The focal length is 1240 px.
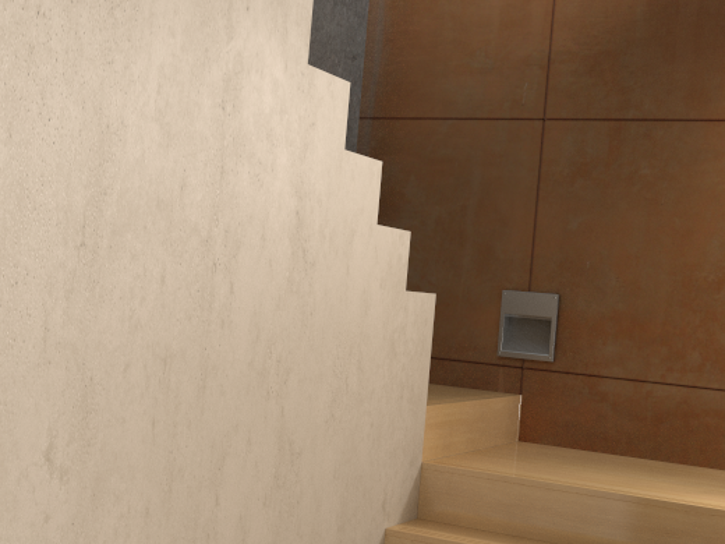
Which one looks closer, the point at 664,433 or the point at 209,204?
the point at 209,204

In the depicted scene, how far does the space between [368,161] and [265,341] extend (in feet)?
2.34

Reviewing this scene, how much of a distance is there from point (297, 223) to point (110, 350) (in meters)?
0.81

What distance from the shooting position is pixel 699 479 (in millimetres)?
4259

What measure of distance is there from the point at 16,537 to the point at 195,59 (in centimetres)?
107

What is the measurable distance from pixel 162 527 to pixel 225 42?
108 centimetres

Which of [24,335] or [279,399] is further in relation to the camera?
[279,399]

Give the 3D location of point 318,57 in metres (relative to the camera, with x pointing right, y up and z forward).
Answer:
(-0.17, 0.84, 4.88)

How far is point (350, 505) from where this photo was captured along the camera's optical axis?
352 centimetres

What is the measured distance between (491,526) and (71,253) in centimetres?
202

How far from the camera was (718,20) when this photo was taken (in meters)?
4.67

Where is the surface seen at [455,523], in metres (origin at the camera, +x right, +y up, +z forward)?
(0.29, -0.79, 3.93)

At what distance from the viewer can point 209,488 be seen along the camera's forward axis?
2808 mm

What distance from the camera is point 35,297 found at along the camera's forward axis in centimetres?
220

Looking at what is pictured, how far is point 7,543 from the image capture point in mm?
2178

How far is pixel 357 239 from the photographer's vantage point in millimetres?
3435

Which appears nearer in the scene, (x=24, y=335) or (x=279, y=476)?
(x=24, y=335)

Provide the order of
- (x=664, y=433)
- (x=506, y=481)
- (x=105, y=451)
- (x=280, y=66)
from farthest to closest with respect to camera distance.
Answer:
(x=664, y=433) > (x=506, y=481) > (x=280, y=66) > (x=105, y=451)

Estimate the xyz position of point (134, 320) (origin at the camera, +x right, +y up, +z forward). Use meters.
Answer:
(-0.46, -0.10, 2.49)

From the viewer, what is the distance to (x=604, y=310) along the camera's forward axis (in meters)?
4.79

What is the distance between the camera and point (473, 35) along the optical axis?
16.6 ft

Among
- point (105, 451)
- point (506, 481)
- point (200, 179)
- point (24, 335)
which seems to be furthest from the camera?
point (506, 481)

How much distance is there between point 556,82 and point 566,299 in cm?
84
